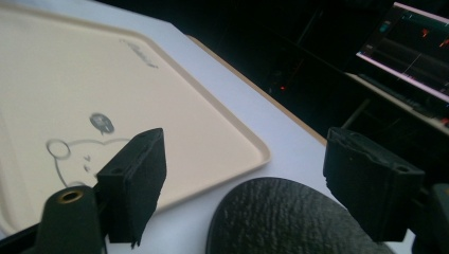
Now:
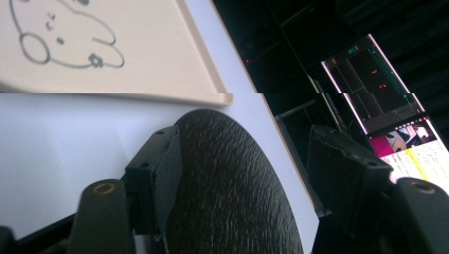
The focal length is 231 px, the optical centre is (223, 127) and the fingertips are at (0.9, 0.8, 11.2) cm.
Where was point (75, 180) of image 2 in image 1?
out of view
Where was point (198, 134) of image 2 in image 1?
[243, 214]
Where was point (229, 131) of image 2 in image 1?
[276, 192]
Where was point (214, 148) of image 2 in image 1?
[266, 219]
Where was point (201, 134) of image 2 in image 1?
[246, 212]
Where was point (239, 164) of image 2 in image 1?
[303, 222]
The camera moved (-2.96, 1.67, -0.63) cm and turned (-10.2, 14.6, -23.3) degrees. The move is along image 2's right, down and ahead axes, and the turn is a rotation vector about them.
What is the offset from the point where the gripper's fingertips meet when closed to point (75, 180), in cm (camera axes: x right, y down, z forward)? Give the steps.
Match in image 1: out of view, so can't triangulate
Depth by eye ≈ 12.2 cm
Right of the camera = (x - centre x) × depth / focal length = (75 - 223) × 12.2 / 231 = -7.8 cm
Down from the camera = (y - centre y) × depth / focal length = (180 - 127) × 12.2 / 231 = 2.8 cm
Offset = (right, down, depth) - fingertips = (-7.8, 2.8, 12.2) - (0.9, 0.8, 11.2) = (-8.7, 2.0, 1.0) cm
Would the fingertips close on that exact spot? no
